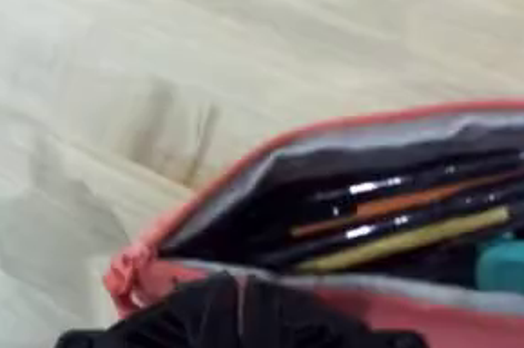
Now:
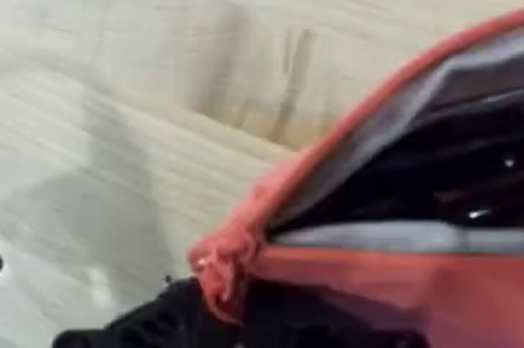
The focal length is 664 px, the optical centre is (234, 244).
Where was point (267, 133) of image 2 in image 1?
[182, 179]
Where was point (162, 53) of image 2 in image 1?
[106, 113]
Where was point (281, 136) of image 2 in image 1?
[191, 183]
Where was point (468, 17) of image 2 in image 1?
[325, 108]
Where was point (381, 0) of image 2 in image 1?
[267, 91]
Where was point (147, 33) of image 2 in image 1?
[96, 97]
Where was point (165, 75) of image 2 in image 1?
[107, 129]
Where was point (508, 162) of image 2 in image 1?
[334, 209]
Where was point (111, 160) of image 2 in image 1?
[59, 191]
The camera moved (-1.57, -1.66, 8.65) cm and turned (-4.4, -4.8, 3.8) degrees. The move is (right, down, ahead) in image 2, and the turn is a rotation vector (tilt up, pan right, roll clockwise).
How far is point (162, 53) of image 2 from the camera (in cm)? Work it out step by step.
Match in image 1: (106, 113)
Lens distortion: small
With the camera's turn undone = (106, 113) rotated by (4.4, 4.8, -3.8) degrees = (151, 68)
Disparity in y = 68 − 53 = 15 px
Pixels from centre = 68 − 244 = -176 px
Depth = (focal length × move down − pixels from centre × move ahead) / disparity = (664 × (-1.66) − (-176) × 8.65) / 15 = (-1102.24 − (-1522.4)) / 15 = 420.16 / 15 = 28.0 cm
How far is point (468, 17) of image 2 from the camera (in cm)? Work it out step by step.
Match in image 1: (325, 108)
Lens distortion: small
With the camera's turn undone = (325, 108) rotated by (4.4, 4.8, -3.8) degrees = (373, 44)
Disparity in x = 373 − 468 = -95 px
Pixels from centre = 373 − 234 = 139 px
Depth = (focal length × move right − pixels from centre × move ahead) / disparity = (664 × (-1.57) − 139 × 8.65) / (-95) = (-1042.48 − 1202.35) / (-95) = -2244.83 / (-95) = 23.6 cm
